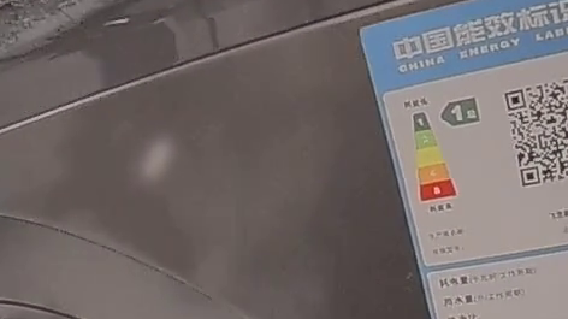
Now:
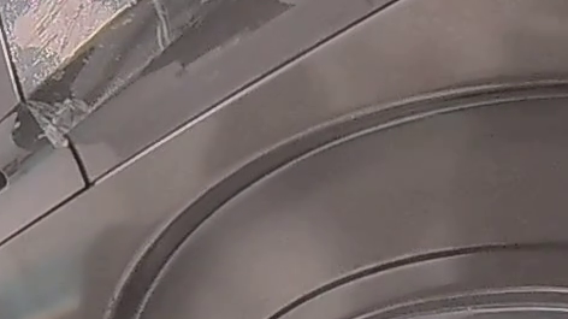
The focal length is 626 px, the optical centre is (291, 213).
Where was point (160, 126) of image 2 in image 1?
out of view
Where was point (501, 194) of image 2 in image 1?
[25, 276]
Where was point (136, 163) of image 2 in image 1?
out of view
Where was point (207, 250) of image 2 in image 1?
out of view
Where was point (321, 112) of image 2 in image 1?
out of view
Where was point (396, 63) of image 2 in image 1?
out of view
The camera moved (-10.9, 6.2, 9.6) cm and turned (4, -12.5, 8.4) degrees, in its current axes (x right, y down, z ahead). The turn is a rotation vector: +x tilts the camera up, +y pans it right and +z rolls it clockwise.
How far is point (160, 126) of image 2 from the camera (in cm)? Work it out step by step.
In image 1: out of view, so can't triangulate
Depth by eye ≈ 20.4 cm
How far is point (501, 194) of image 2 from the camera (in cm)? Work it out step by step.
In image 1: (25, 276)
Lens distortion: too large to triangulate
Depth by eye ≈ 17.2 cm
